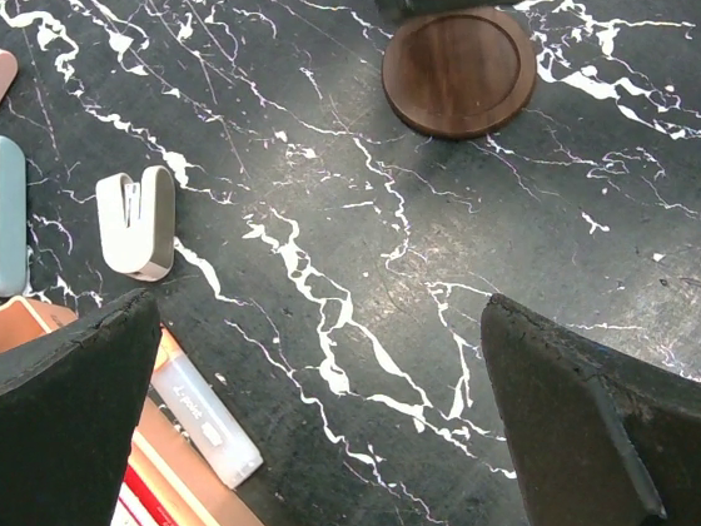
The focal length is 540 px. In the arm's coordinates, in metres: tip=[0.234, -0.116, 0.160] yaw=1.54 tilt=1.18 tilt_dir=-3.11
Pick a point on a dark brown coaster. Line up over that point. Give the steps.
Dark brown coaster: at (460, 55)
Going straight down, the gripper lands at: (364, 349)
Offset right in the picture: about 0.061 m
Offset up in the picture: about 0.170 m
Picture right, in the arm's axes = (cos(yaw), sin(yaw)) = (cos(1.54), sin(1.54)) = (0.031, 1.000)
Picture up, in the arm's axes = (-sin(yaw), cos(yaw)) = (-1.000, 0.031)
Move = offset right * picture right + offset up * picture up = 0.061 * (0.031, 1.000) + 0.170 * (-1.000, 0.031) = (-0.168, 0.066) m
New position = tip + move = (0.234, -0.116) + (-0.168, 0.066) = (0.066, -0.050) m
Length of the move = sqrt((-0.168)^2 + 0.066^2) = 0.180 m
Lined up to begin with (within 0.02 m)? 0.180 >= 0.02, so no
